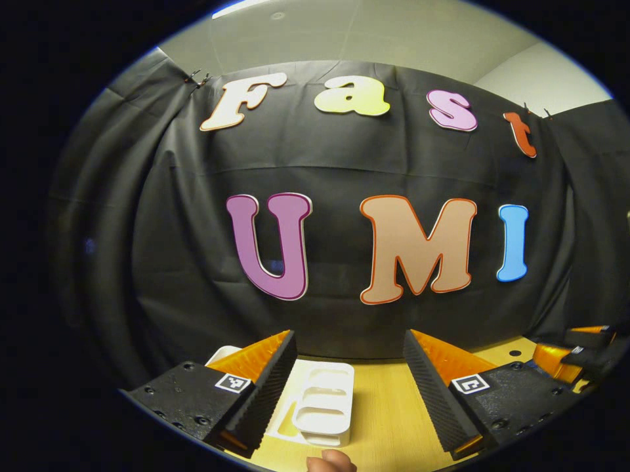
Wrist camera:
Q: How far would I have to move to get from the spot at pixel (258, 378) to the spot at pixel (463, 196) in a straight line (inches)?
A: 26.6 in
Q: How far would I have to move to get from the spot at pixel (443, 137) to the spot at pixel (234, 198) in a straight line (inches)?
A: 27.1 in
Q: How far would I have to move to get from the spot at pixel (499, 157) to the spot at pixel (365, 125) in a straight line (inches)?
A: 20.5 in
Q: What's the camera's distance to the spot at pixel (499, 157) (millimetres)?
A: 494 mm
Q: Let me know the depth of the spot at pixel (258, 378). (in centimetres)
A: 7.7 cm
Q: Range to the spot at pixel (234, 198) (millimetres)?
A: 563 mm
